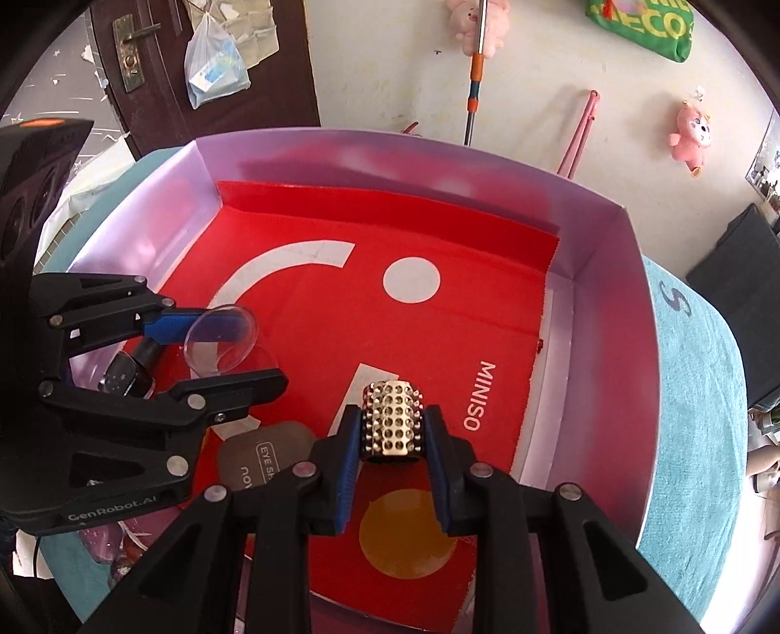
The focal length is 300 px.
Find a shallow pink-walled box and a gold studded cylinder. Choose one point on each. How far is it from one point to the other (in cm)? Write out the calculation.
Shallow pink-walled box: at (614, 302), depth ≈ 10.8 cm
Gold studded cylinder: at (393, 420), depth ≈ 10.7 cm
Offset across the image ≈ 11.2 cm
Depth offset = 10.8 - 10.7 = 0.1 cm
Distance = √(offset across the image² + depth offset²) = √(11.2² + 0.1²) = 11.2 cm
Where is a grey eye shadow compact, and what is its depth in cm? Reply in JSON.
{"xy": [266, 459], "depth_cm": 10.7}
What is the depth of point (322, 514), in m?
0.066
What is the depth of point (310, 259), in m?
0.178
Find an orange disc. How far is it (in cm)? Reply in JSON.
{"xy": [407, 537], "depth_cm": 9.2}
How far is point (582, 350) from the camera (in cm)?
13.0
